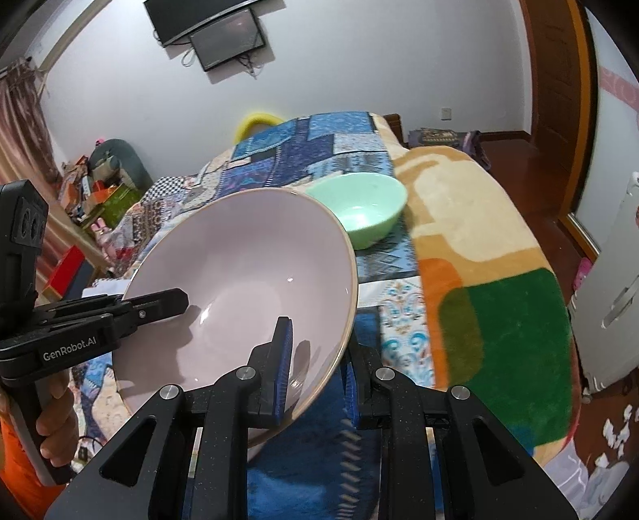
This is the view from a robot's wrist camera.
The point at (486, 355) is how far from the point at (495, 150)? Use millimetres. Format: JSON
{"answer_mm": 1954}
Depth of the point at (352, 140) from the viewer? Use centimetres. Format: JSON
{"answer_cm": 58.8}
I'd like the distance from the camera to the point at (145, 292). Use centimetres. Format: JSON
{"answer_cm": 14.5}
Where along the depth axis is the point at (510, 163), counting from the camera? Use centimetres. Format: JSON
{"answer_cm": 127.8}
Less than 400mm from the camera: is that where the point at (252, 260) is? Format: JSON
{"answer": true}
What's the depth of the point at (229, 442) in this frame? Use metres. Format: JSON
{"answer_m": 0.046}
